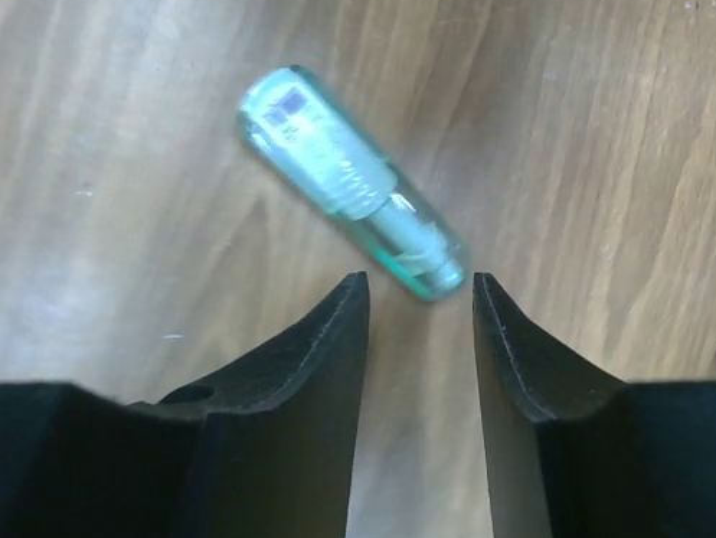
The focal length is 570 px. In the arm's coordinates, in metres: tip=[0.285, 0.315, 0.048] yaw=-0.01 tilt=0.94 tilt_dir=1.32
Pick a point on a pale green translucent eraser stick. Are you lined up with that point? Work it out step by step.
Pale green translucent eraser stick: at (296, 123)
Spot straight below the gripper: (395, 278)
Error right in the picture ≈ -0.030 m
Error up in the picture ≈ 0.046 m
Picture right, in the arm's axes = (cos(yaw), sin(yaw)) = (cos(-0.01), sin(-0.01)) = (1.000, -0.010)
Picture up, in the arm's axes = (-sin(yaw), cos(yaw)) = (0.010, 1.000)
Move = error right * picture right + error up * picture up = -0.030 * (1.000, -0.010) + 0.046 * (0.010, 1.000) = (-0.030, 0.046) m
Target = tip + move = (0.285, 0.315) + (-0.030, 0.046) = (0.255, 0.361) m
Length of the move = sqrt((-0.030)^2 + 0.046^2) = 0.055 m
Lined up (within 0.02 m)? 0.055 >= 0.02, so no
